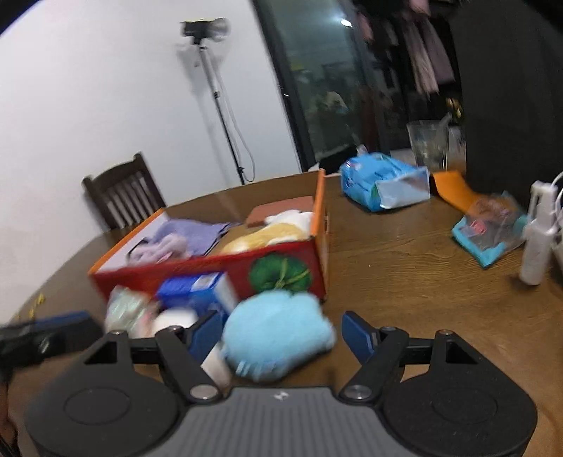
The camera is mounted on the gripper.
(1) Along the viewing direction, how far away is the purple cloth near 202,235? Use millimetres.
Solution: Approx. 420 millimetres
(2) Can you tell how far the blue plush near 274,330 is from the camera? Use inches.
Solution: Approx. 7.2 inches
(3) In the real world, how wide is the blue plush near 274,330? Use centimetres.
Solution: Approx. 8.4 centimetres
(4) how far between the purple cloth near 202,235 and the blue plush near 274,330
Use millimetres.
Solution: Approx. 282 millimetres
